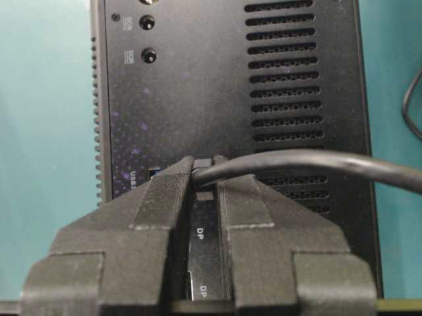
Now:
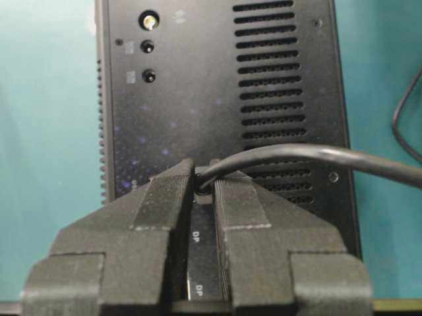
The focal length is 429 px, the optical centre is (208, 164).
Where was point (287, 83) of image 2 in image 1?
[302, 64]
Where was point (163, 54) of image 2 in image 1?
[165, 32]
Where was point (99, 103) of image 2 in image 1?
[94, 85]
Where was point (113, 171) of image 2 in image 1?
[109, 161]
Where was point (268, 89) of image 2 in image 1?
[280, 71]
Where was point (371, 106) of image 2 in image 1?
[381, 88]
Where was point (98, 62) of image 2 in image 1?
[93, 39]
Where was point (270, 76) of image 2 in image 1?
[283, 56]
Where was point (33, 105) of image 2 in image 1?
[24, 84]
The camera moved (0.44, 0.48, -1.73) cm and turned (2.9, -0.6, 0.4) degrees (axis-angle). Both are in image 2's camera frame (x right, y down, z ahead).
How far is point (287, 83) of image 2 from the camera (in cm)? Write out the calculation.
Match in image 1: (302, 64)
Lens distortion: small
With the camera's turn undone = (302, 64) rotated by (-2.9, 0.6, -0.4) degrees = (305, 86)
Parallax in x = 305 - 287 = 18 px
Pixels from centre = 305 - 208 = 97 px
Depth = (focal length · move right - pixels from centre · move ahead) / parallax = (429 · 0.44 - 97 · (-1.73)) / 18 = (188.76 - (-167.81)) / 18 = 356.57 / 18 = 19.8 cm
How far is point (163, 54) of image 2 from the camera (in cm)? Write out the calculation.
Match in image 1: (165, 32)
Lens distortion: small
With the camera's turn undone = (165, 32) rotated by (-2.9, 0.6, -0.4) degrees = (169, 56)
Parallax in x = 169 - 163 = 6 px, too small to triangulate
Estimated depth ≈ 20.4 cm
